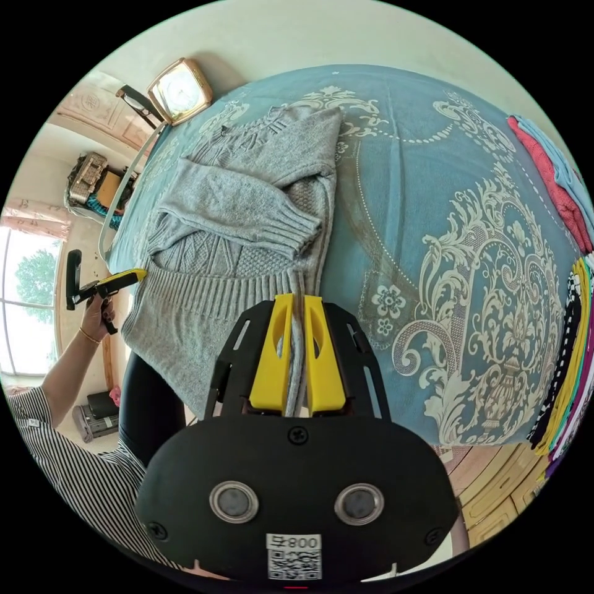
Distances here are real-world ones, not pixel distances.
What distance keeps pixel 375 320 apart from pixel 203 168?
1.537ft

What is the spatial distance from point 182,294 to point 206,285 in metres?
0.062

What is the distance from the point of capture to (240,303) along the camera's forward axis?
0.750 ft

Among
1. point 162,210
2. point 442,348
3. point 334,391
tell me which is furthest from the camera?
point 162,210

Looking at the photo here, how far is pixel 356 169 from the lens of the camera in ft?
0.672

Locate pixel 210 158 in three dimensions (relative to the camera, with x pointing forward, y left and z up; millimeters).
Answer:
(306, 221, 353)

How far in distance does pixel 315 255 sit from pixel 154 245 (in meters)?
0.402

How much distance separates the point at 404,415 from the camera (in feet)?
0.514

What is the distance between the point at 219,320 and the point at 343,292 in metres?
0.177

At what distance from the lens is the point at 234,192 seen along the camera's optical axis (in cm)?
24.0

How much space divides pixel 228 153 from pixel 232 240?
0.257 metres

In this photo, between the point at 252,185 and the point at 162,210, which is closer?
the point at 252,185

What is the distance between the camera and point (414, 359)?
0.164 meters

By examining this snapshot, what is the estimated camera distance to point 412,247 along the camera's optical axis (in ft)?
0.582

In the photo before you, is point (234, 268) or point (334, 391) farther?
point (234, 268)

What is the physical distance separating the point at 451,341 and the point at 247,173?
394 mm

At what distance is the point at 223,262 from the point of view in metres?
0.252

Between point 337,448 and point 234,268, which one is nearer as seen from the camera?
point 337,448

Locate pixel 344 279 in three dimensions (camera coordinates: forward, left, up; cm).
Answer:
(19.9, -5.3, 2.5)

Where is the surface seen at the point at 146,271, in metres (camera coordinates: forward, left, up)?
(0.323, 0.377, 0.071)

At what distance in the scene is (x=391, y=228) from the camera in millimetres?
187

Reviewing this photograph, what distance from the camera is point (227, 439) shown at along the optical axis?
0.041 meters

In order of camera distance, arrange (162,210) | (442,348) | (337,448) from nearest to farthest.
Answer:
(337,448) < (442,348) < (162,210)
